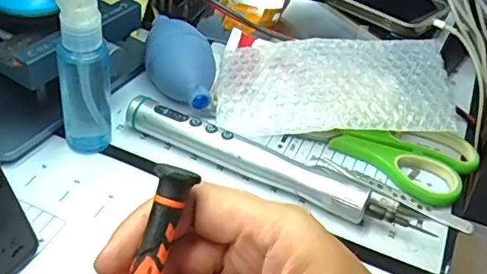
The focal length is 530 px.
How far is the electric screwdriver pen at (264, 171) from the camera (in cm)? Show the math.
Opposite edges: (129, 106), (435, 236)
Actual size across the line of sight ≈ 21.5 cm
Apparent size = √((435 − 129)² + (236 − 106)²) = 332 px
Depth = focal length × actual size / apparent size = 530 × 21.5 / 332 = 34.3 cm
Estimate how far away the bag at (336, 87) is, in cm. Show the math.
Opposite edges: (213, 91), (449, 84)
Actual size across the line of sight ≈ 17.0 cm
Apparent size = √((449 − 213)² + (91 − 84)²) = 236 px
Depth = focal length × actual size / apparent size = 530 × 17.0 / 236 = 38.2 cm
